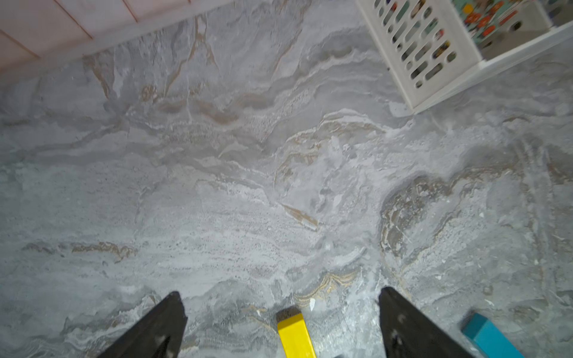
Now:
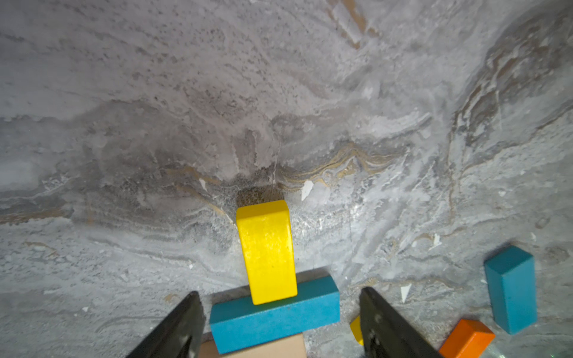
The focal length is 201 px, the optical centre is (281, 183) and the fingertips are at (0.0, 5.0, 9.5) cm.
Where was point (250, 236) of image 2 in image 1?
[286, 340]
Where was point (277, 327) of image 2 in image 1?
out of view
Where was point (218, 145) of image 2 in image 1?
[263, 290]
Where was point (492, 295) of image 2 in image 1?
out of view
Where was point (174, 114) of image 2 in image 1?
[243, 281]
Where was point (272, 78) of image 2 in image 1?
[282, 254]
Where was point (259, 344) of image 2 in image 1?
out of view
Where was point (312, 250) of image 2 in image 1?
[327, 344]
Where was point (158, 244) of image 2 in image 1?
[239, 355]
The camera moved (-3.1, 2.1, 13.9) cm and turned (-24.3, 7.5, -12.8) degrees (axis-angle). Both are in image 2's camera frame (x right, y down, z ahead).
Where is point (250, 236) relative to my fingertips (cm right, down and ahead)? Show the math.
In image 1: (286, 340)
Lens distortion: small
Corrected for the turn = (286, 340) rotated by (24.3, -7.5, 12.8) degrees = (241, 229)
Shift in x = 241 − 250 = -9 px, too small to triangulate
Depth ≈ 10.9 cm
Right of the camera ≈ -1.7 cm
Down from the camera ≈ 2.7 cm
Offset = (right, down, depth) − fingertips = (-1.7, 2.7, 10.9) − (0.0, 5.0, 9.5) = (-1.7, -2.3, 1.4) cm
Between the fingers? no
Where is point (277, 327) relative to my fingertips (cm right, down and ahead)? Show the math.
In image 1: out of view, so can't triangulate
Depth ≈ 14.1 cm
Right of the camera ≈ -0.2 cm
Down from the camera ≈ 9.5 cm
Offset = (right, down, depth) − fingertips = (-0.2, 9.5, 14.1) − (0.0, 5.0, 9.5) = (-0.2, 4.5, 4.6) cm
Between the fingers? no
